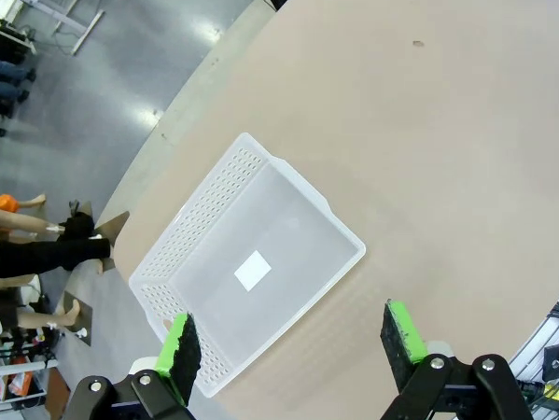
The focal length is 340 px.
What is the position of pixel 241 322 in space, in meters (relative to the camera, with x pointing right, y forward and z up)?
(-0.055, 0.465, -0.161)

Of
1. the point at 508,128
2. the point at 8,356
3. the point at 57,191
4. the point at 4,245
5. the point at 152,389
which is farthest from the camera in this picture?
the point at 57,191

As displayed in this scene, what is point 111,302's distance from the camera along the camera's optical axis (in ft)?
5.662

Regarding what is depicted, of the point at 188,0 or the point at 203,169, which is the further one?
the point at 188,0

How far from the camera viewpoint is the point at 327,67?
45.9 cm

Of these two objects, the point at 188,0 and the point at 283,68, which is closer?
the point at 283,68

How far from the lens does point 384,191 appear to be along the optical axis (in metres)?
0.408

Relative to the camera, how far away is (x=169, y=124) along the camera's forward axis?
1.731 metres

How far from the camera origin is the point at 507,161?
0.348 meters

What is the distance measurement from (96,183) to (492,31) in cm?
215.4

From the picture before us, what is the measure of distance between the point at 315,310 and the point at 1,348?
7.809 feet

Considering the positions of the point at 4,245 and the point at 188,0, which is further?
the point at 188,0

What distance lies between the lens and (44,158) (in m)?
2.327

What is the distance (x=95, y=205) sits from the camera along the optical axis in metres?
1.915

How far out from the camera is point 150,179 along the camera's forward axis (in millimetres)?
1737

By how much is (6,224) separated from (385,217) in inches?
76.84

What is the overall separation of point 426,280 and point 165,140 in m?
1.629

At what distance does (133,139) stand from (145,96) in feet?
0.902

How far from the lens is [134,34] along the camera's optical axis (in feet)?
6.683

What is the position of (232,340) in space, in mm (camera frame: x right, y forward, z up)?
(-68, 467, -190)

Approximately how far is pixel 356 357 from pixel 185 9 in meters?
2.182

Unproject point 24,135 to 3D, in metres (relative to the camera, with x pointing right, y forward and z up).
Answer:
(-2.505, 2.607, 0.736)

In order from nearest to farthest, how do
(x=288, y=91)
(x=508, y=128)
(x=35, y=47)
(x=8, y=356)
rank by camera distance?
(x=508, y=128) → (x=288, y=91) → (x=8, y=356) → (x=35, y=47)
